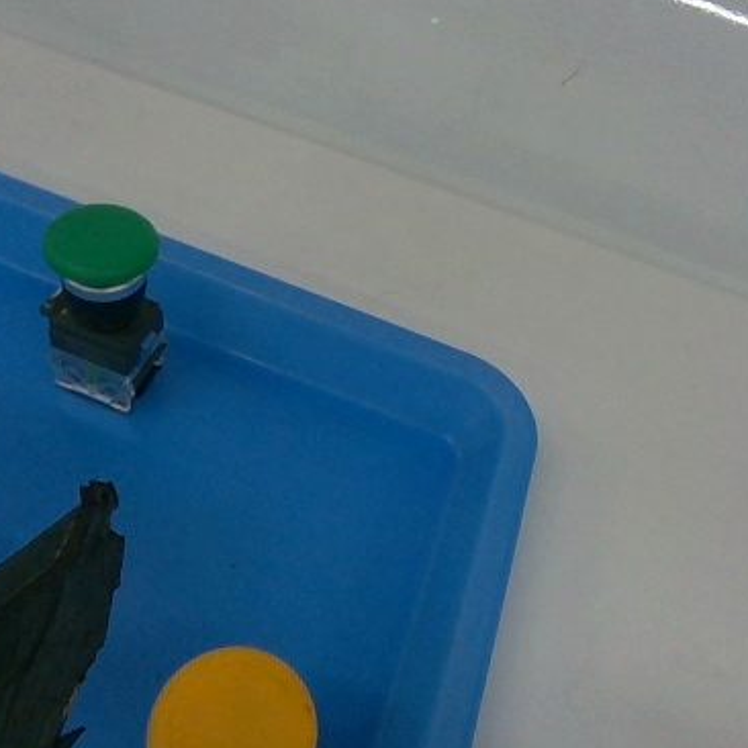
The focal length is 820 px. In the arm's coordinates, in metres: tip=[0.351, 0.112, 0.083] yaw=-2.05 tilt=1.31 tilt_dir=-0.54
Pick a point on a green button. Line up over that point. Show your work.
Green button: at (101, 244)
Where the gripper would land: below the picture
Error right in the picture ≈ -0.086 m
Error up in the picture ≈ 0.158 m
Picture right, in the arm's axes = (cos(yaw), sin(yaw)) = (cos(-2.05), sin(-2.05)) = (-0.461, -0.887)
Picture up, in the arm's axes = (-sin(yaw), cos(yaw)) = (0.887, -0.461)
Move = error right * picture right + error up * picture up = -0.086 * (-0.461, -0.887) + 0.158 * (0.887, -0.461) = (0.180, 0.003) m
Target = tip + move = (0.351, 0.112) + (0.180, 0.003) = (0.531, 0.115) m
Distance to move = sqrt(0.180^2 + 0.003^2) = 0.180 m
Lined up to begin with (within 0.02 m)? 0.180 >= 0.02, so no
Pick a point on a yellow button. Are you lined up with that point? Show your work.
Yellow button: at (231, 730)
Where the gripper would land: below the picture
Error right in the picture ≈ -0.021 m
Error up in the picture ≈ 0.010 m
Picture right, in the arm's axes = (cos(yaw), sin(yaw)) = (cos(-2.05), sin(-2.05)) = (-0.461, -0.887)
Picture up, in the arm's axes = (-sin(yaw), cos(yaw)) = (0.887, -0.461)
Move = error right * picture right + error up * picture up = -0.021 * (-0.461, -0.887) + 0.010 * (0.887, -0.461) = (0.019, 0.014) m
Target = tip + move = (0.351, 0.112) + (0.019, 0.014) = (0.370, 0.126) m
Distance to move = sqrt(0.019^2 + 0.014^2) = 0.024 m
Lined up (within 0.02 m)? 0.024 >= 0.02, so no
